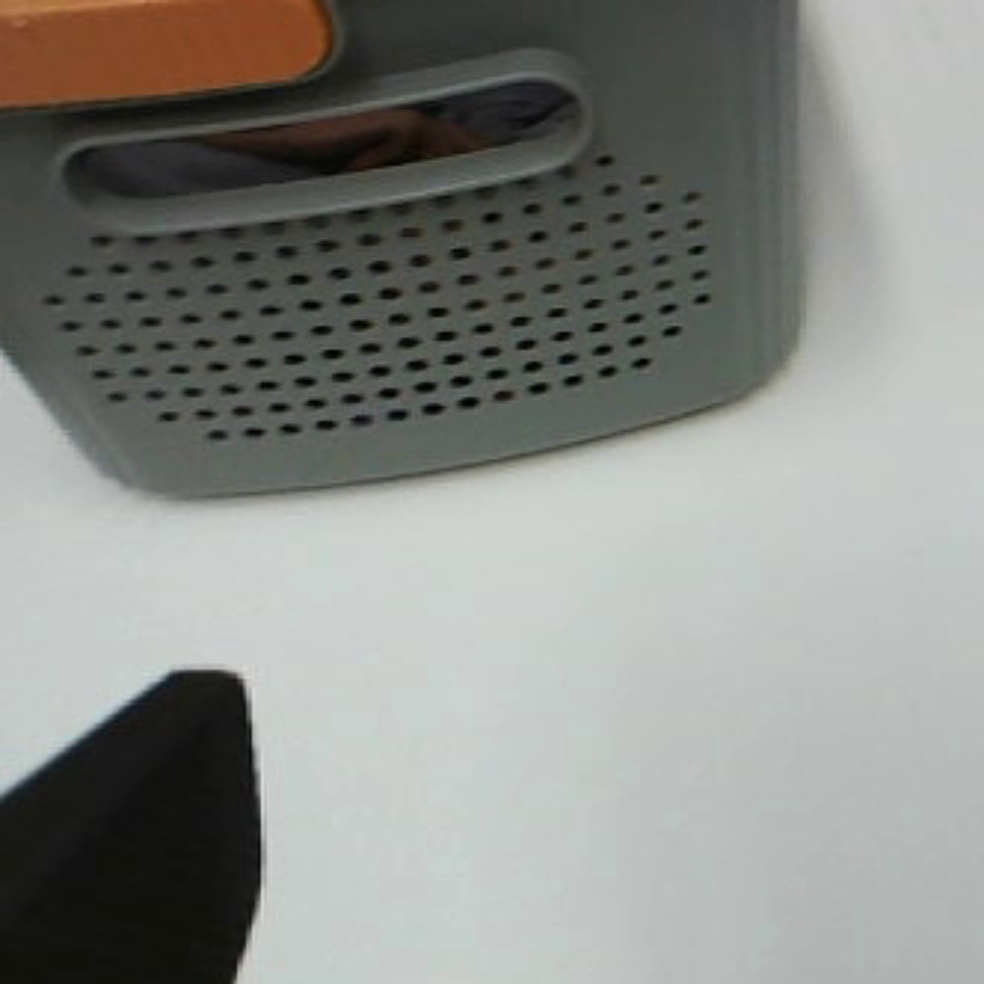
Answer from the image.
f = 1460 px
Left or right of the claw is the grey perforated plastic basket at [570, 286]?
Answer: left
60 cm forward along the gripper axis — would that still leave it short of the grey perforated plastic basket at [570, 286]? (Y/N)
Answer: N
